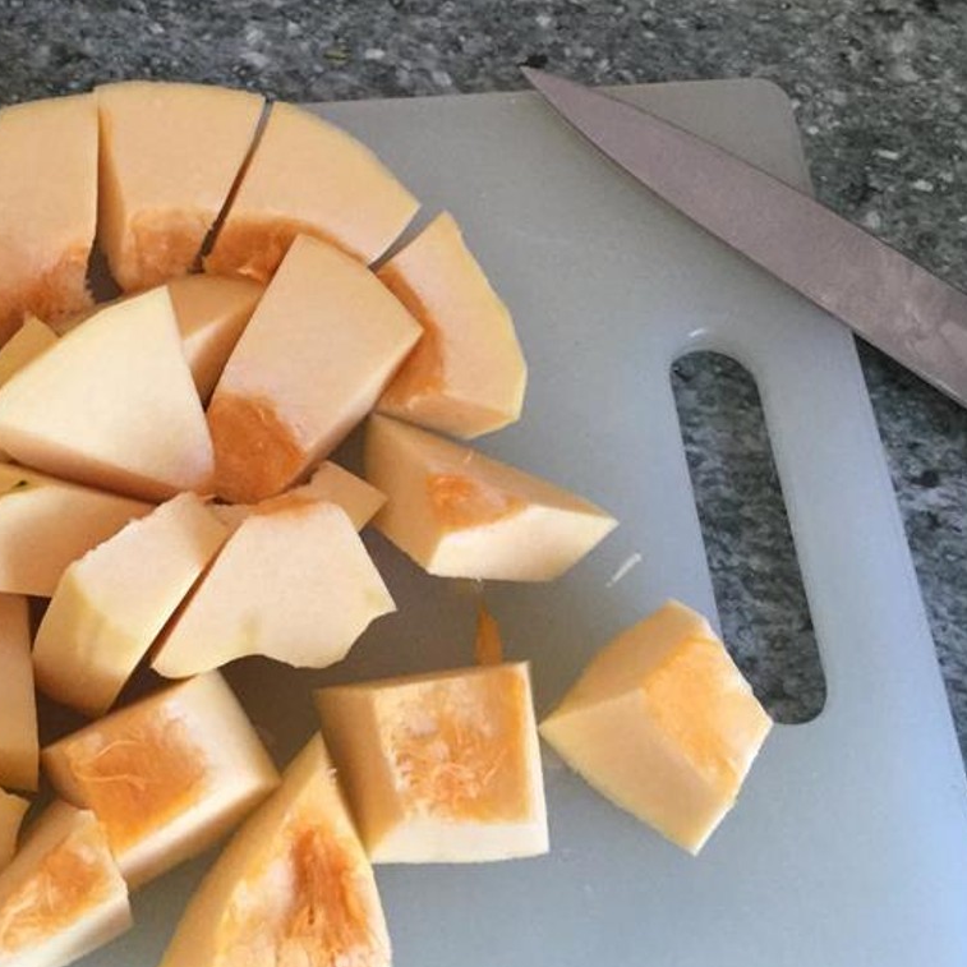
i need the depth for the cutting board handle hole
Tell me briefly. Roughly 577mm.
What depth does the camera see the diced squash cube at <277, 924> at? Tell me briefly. Its depth is about 503mm.
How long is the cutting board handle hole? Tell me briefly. Probably 87mm.
